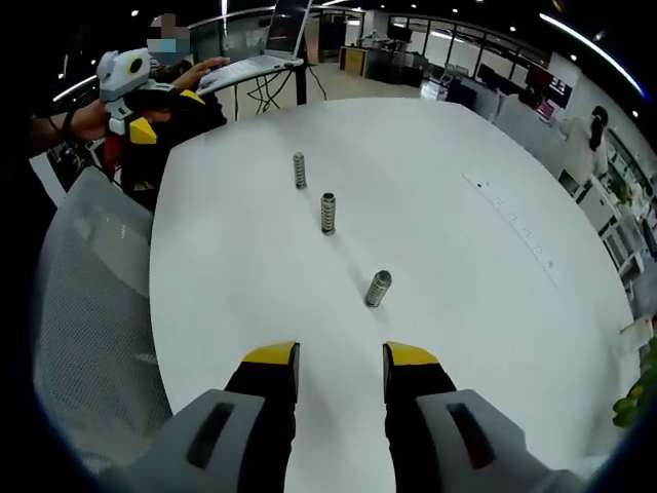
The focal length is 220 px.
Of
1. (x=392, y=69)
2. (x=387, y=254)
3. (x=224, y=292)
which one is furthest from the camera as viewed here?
(x=392, y=69)

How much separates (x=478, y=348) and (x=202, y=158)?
1.877 ft

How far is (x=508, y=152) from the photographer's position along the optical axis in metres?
0.510

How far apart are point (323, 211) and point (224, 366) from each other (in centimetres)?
19.7

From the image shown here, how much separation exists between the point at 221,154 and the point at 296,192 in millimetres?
222

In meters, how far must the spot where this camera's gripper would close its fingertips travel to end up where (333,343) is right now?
0.076

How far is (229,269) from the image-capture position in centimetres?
23.4

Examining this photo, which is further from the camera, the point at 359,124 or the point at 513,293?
the point at 359,124

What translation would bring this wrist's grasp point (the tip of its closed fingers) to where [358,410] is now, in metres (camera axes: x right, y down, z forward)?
(0.016, 0.084, 0.034)

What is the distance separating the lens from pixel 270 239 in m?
0.260

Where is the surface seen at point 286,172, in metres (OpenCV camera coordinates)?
(-0.083, -0.131, 0.337)

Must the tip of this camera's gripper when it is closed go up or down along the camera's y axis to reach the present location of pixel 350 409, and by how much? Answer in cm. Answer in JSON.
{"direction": "down", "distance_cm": 8.3}

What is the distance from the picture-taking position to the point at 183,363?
0.167 m

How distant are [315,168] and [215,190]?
17.3 cm

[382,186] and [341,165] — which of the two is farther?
[341,165]

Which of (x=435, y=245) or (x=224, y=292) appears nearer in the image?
(x=224, y=292)

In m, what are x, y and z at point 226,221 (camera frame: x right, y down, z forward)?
(-0.154, -0.041, 0.274)

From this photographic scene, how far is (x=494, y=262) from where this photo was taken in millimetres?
257

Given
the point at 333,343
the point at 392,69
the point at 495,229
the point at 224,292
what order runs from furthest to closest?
the point at 392,69, the point at 495,229, the point at 224,292, the point at 333,343

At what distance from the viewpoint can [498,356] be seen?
183 mm

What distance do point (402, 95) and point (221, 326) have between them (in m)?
4.221

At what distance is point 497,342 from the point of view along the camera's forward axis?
193 mm

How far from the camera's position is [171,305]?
0.202 m

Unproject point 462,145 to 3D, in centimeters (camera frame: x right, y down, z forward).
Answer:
(33.3, -28.1, 45.9)

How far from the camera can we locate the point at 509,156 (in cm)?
49.1

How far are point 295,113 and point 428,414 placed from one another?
622mm

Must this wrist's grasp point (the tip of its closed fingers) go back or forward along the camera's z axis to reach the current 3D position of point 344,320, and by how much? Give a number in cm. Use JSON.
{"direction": "forward", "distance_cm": 8.4}
